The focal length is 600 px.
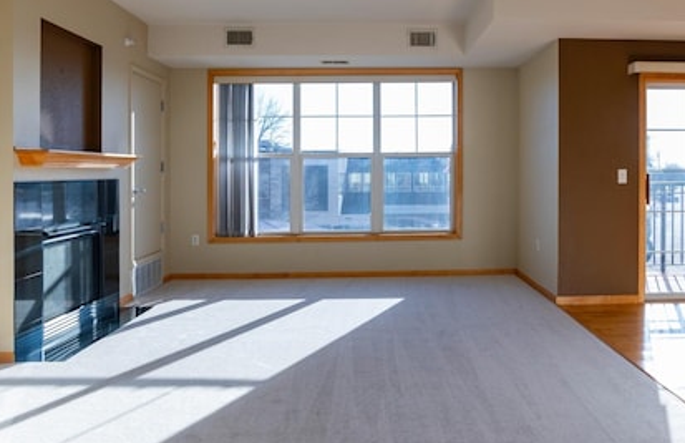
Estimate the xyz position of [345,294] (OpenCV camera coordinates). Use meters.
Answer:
(0.04, 0.67, 5.64)

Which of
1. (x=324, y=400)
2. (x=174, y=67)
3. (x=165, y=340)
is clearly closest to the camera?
(x=324, y=400)

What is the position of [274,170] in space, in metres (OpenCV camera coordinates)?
(-0.74, -0.57, 6.68)

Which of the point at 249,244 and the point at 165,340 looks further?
the point at 249,244

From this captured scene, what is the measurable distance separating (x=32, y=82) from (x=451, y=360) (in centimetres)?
315

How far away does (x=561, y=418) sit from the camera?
8.96 feet

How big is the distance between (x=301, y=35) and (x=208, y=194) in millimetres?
2002

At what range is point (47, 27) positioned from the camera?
4.24 meters

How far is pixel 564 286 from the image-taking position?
509 centimetres

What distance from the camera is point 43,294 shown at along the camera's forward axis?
422cm

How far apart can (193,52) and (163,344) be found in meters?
3.02

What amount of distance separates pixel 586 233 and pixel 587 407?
2516mm

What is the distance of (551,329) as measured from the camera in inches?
169

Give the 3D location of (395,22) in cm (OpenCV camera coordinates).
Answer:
(52, -193, 567)

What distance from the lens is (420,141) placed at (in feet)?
21.7

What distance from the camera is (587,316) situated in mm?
4659

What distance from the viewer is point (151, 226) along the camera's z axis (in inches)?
241

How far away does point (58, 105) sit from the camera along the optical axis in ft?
14.5

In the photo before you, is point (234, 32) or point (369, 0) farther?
point (234, 32)

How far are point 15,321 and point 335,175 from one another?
3.54 m

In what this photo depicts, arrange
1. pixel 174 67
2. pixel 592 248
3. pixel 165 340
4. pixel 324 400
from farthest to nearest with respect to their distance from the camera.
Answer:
pixel 174 67, pixel 592 248, pixel 165 340, pixel 324 400

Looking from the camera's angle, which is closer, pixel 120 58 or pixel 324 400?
pixel 324 400

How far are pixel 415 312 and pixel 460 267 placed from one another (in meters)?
1.86
